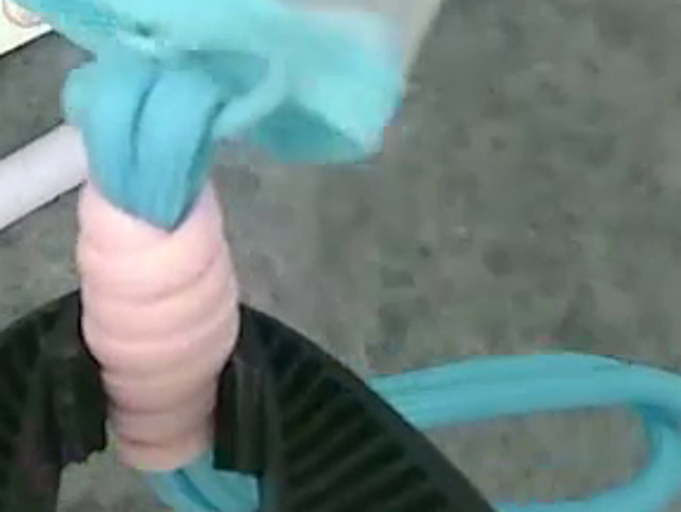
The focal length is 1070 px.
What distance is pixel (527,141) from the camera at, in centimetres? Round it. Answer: 25 centimetres
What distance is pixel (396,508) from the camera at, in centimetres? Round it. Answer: 10 centimetres
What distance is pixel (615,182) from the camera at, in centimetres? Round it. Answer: 26 centimetres
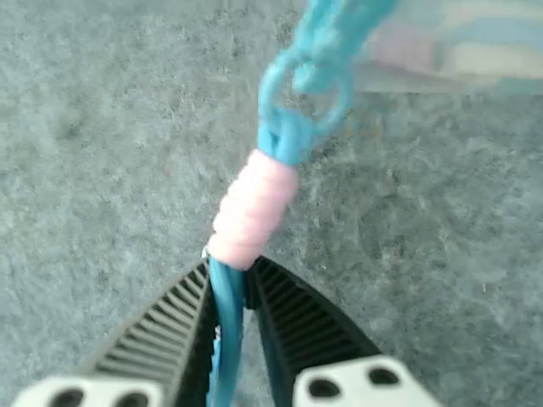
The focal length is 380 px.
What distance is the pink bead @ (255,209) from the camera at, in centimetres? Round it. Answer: 11 centimetres
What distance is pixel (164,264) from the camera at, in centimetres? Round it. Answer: 19 centimetres
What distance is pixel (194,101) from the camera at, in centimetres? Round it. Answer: 20 centimetres
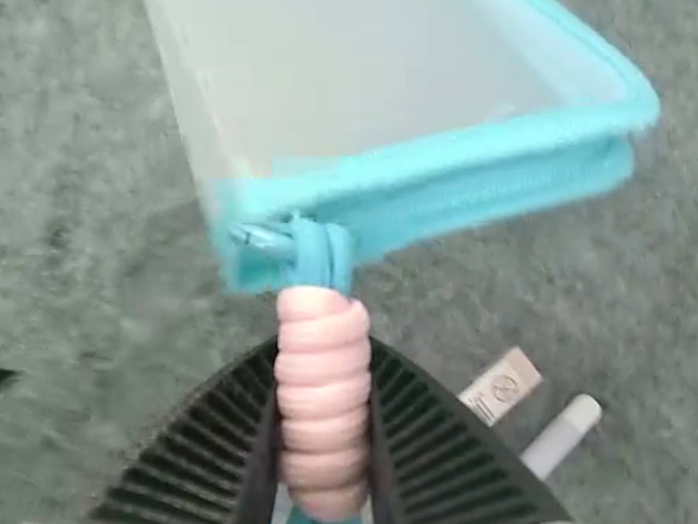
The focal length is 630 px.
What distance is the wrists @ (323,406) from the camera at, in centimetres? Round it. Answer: 11 centimetres
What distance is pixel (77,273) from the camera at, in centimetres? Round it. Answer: 25 centimetres
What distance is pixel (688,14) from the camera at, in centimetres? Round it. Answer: 30 centimetres
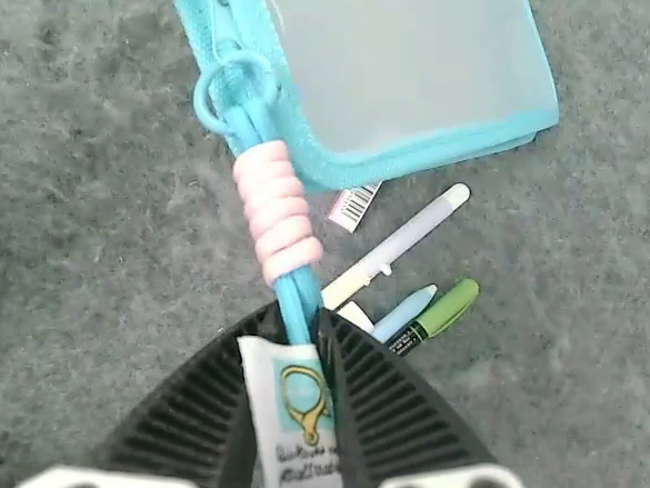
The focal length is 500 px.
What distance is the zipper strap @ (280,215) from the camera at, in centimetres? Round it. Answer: 13 centimetres
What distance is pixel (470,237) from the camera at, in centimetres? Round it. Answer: 29 centimetres
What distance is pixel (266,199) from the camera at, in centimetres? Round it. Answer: 13 centimetres
